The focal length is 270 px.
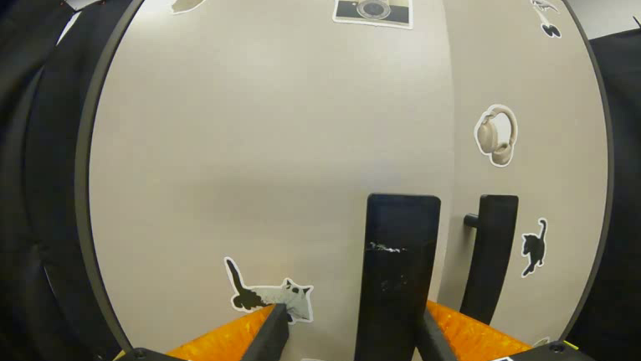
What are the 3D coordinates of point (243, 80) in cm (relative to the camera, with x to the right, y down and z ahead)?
(-4.6, -6.6, 14.4)

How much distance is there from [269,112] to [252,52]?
48 millimetres

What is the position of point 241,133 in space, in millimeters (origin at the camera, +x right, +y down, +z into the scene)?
(-45, -30, 145)

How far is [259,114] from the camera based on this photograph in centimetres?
14.4

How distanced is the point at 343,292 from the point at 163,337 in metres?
0.15

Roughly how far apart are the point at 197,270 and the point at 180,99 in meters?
0.12

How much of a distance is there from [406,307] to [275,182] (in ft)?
0.33

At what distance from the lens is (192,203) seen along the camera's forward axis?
14.6 cm

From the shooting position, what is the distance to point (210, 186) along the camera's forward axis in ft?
0.48

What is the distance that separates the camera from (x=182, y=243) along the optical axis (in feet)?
0.48

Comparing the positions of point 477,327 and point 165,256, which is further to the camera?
point 165,256

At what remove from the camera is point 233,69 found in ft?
0.47

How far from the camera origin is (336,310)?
145 mm

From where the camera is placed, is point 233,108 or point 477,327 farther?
point 233,108

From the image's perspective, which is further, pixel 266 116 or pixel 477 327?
pixel 266 116

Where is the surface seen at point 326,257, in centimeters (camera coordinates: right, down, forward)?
(0.3, 4.9, 14.4)

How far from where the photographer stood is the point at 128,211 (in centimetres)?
14.8

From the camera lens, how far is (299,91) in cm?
14.4

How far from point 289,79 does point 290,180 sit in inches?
2.58

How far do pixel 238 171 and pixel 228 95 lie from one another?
0.169ft

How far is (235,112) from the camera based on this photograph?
0.14m
